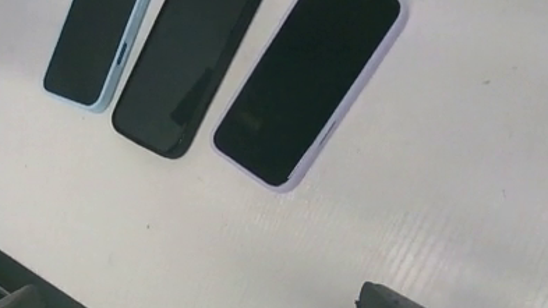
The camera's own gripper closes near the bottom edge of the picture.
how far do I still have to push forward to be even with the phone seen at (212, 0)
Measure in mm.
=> 309
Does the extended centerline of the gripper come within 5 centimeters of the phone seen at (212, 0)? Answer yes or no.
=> No.
